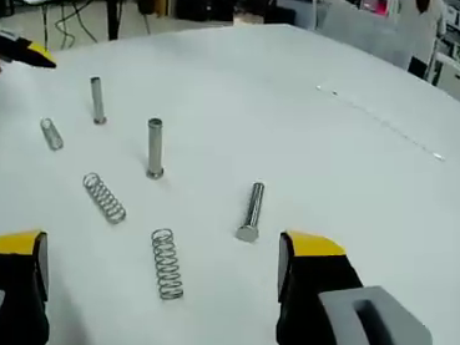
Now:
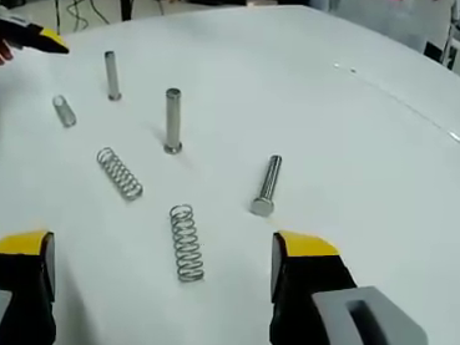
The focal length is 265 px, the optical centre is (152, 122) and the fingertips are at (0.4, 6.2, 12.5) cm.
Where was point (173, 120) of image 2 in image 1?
[155, 148]
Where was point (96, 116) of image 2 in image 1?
[82, 140]
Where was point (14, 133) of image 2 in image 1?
[2, 151]
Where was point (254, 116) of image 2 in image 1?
[238, 141]
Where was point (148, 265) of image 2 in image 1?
[131, 285]
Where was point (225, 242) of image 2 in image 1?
[206, 264]
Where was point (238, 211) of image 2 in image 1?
[224, 236]
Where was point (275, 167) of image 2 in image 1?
[258, 195]
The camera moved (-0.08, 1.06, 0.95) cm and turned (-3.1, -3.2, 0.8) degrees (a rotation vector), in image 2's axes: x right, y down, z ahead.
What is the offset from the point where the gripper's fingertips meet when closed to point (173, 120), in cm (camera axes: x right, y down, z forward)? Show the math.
In image 1: (155, 148)
Lens distortion: too large to triangulate
Depth by eye ≈ 21.9 cm
Right of the camera = (x − centre x) × depth / focal length = (173 − 152) × 21.9 / 265 = 1.7 cm
Down from the camera = (y − centre y) × depth / focal length = (120 − 122) × 21.9 / 265 = -0.2 cm
From the fingertips = (right, down, depth) − fingertips = (1.7, -0.2, 21.9) − (0.4, 6.2, 12.5) = (1.3, -6.4, 9.4) cm
If I closed now, would that point be between the fingertips? no
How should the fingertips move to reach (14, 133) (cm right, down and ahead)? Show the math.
In image 1: (2, 151)
Lens distortion: too large to triangulate
Depth by eye ≈ 27.1 cm
Right of the camera ≈ -15.6 cm
Down from the camera ≈ 1.3 cm
From the fingertips = (right, down, depth) − fingertips = (-15.6, 1.3, 27.1) − (0.4, 6.2, 12.5) = (-16.0, -4.9, 14.6) cm
If I closed now, would that point be between the fingertips? no
